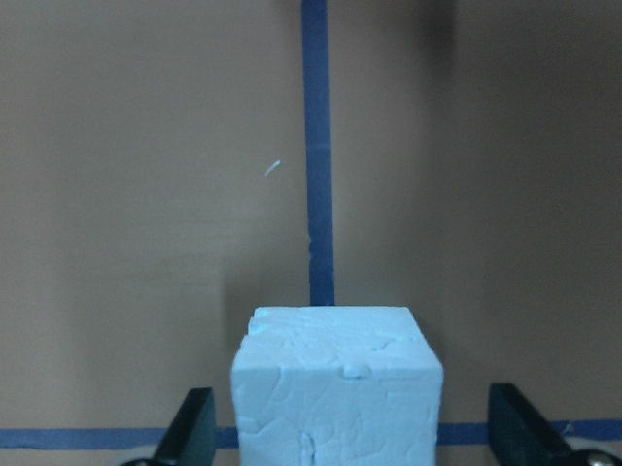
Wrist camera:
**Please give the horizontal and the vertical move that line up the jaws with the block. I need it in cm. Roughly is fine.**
1 centimeter to the left, then 2 centimeters up

